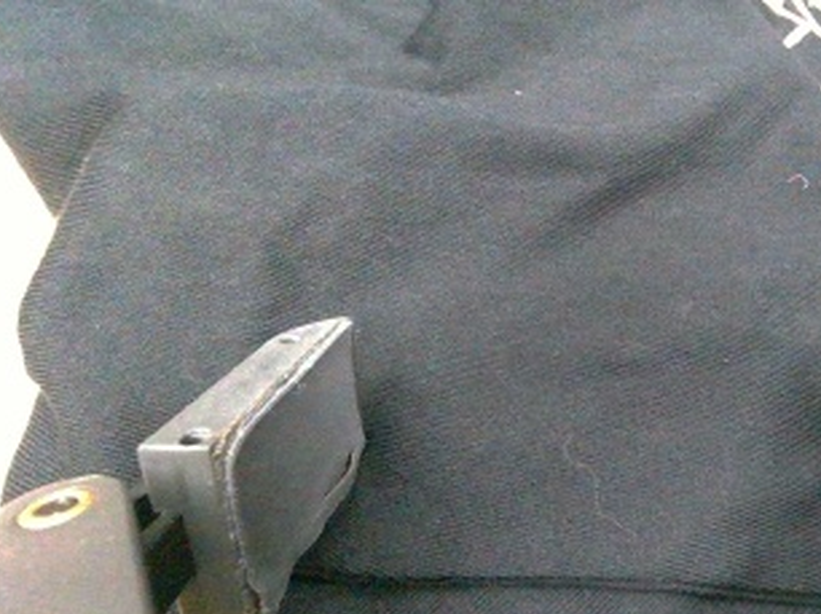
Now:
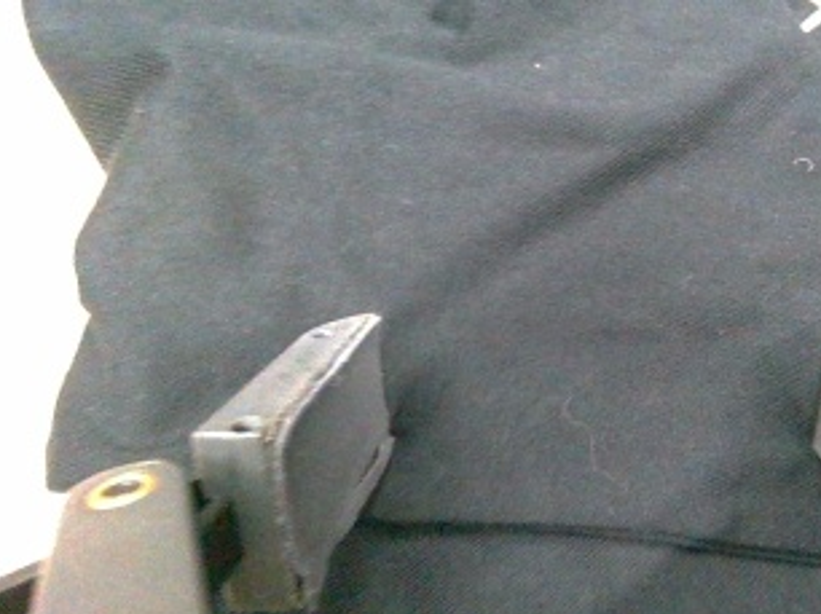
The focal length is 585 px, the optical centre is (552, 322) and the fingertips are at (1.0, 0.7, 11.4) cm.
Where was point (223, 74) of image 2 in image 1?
[182, 114]
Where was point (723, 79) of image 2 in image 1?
[711, 98]
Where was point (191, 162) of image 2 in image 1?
[147, 204]
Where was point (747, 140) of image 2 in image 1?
[740, 159]
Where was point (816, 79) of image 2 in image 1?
[806, 92]
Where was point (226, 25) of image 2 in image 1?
[187, 66]
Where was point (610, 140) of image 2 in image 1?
[598, 166]
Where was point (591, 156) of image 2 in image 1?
[579, 183]
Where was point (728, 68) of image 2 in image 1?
[715, 87]
